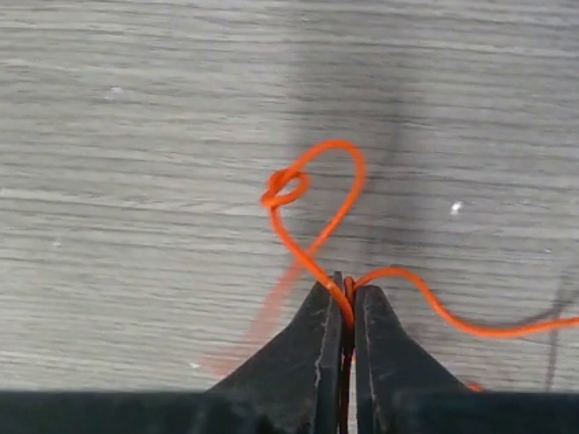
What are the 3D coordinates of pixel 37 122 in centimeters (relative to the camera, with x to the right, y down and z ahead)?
(-6.7, -2.5, 16.8)

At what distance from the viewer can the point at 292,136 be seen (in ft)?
0.505

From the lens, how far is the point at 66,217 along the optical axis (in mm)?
176

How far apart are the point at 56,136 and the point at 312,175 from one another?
0.071 m

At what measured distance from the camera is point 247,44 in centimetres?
14.9

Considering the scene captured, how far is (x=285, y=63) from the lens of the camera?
14.9cm

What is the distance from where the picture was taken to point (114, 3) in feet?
0.504

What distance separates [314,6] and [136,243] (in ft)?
0.269

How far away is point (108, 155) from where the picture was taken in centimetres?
16.7

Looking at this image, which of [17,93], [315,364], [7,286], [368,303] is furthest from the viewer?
[7,286]

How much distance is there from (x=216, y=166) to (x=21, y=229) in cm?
6.3

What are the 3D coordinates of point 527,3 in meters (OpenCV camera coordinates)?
(0.055, -0.049, 0.132)

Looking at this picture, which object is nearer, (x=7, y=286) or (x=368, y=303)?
(x=368, y=303)

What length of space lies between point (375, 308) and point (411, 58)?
62 mm

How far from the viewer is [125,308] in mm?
182

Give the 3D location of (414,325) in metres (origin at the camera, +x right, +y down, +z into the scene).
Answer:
(0.035, 0.031, 0.164)

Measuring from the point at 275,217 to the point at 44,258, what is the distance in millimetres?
72

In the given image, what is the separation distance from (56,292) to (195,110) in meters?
0.073

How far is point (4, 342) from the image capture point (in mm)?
195

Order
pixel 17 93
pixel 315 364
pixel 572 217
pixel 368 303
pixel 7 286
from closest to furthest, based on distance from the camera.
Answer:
pixel 315 364
pixel 368 303
pixel 572 217
pixel 17 93
pixel 7 286

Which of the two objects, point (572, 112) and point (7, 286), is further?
point (7, 286)

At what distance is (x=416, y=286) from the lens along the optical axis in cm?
15.9

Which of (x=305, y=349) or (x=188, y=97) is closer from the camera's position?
(x=305, y=349)
